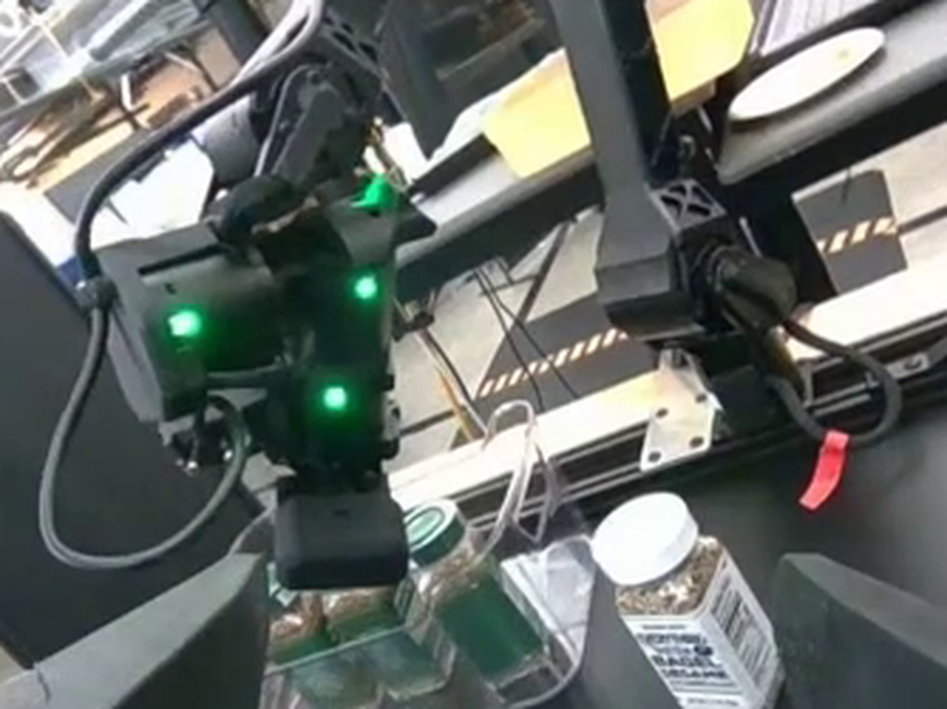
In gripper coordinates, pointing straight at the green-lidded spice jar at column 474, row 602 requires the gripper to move down.
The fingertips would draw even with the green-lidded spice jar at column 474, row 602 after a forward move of 0.345 m.
